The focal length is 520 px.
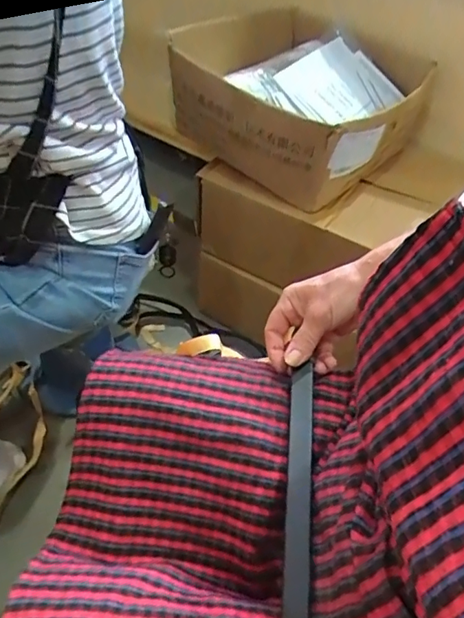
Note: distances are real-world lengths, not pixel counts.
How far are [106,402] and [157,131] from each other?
0.77 meters

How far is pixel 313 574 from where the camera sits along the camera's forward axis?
0.36 metres

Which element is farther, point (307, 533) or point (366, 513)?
point (307, 533)

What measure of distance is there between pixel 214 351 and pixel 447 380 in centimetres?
29.2

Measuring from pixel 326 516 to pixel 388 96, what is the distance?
0.80 meters

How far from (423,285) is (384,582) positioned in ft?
0.53

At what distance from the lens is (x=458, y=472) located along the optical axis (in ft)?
0.65

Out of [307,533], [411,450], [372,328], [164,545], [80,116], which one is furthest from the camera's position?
[80,116]

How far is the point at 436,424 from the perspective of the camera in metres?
0.21

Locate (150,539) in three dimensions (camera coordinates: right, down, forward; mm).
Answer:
(-67, 190, 422)

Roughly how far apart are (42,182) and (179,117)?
483mm

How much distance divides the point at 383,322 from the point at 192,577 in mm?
262

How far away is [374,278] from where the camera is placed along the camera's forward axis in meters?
0.29

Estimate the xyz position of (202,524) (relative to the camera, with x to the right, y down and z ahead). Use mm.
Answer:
(-24, 178, 422)

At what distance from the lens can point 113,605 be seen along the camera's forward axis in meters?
0.35

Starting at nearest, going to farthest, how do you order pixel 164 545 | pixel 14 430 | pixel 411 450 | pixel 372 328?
pixel 411 450, pixel 372 328, pixel 164 545, pixel 14 430

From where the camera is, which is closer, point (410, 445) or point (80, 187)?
point (410, 445)

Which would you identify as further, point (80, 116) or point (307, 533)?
point (80, 116)

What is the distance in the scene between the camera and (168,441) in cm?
43.2

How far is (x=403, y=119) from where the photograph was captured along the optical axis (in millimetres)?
843

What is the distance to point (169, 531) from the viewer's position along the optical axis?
1.395 feet

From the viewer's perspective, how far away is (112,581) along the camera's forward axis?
0.37 metres

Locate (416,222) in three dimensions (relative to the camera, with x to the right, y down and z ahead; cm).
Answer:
(31.3, -14.6, 87.9)
